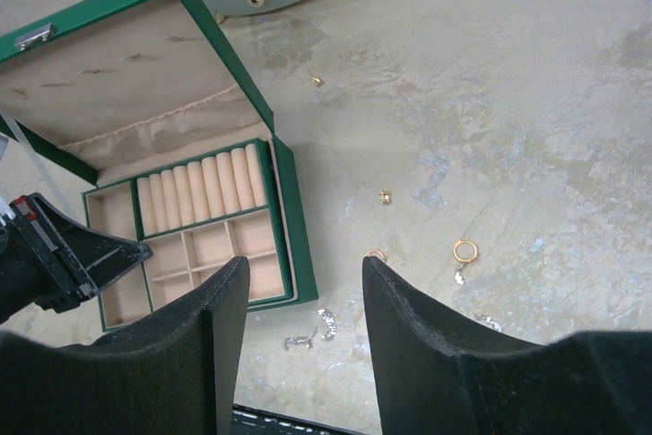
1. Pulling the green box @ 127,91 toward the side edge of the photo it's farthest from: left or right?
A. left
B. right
B.
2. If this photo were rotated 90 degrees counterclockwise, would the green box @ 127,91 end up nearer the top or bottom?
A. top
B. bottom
B.
